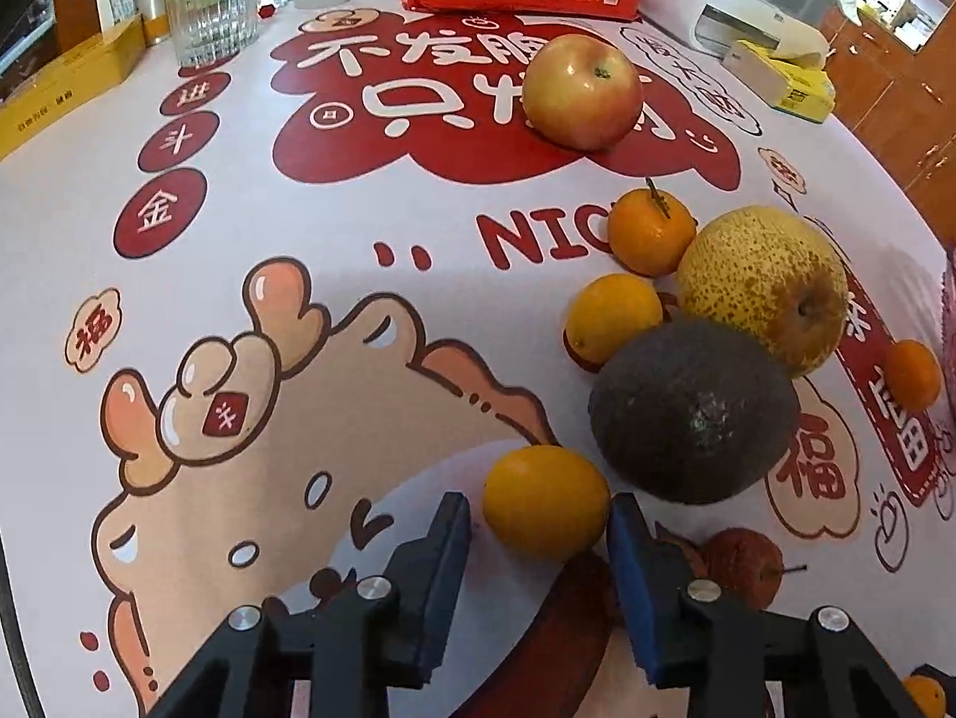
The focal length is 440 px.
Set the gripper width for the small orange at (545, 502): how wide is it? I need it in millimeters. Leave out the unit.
33
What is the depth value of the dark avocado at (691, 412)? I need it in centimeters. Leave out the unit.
10.7
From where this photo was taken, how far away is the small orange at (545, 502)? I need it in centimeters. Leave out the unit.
10.6
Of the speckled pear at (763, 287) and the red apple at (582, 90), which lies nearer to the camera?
speckled pear
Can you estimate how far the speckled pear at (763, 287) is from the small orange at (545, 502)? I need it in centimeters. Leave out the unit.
9.7
